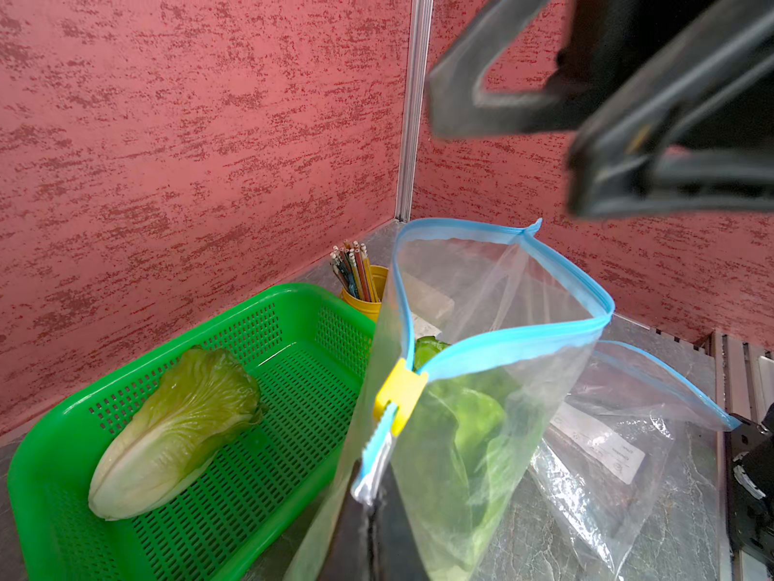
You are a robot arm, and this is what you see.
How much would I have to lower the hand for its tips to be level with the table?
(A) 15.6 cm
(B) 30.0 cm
(B)
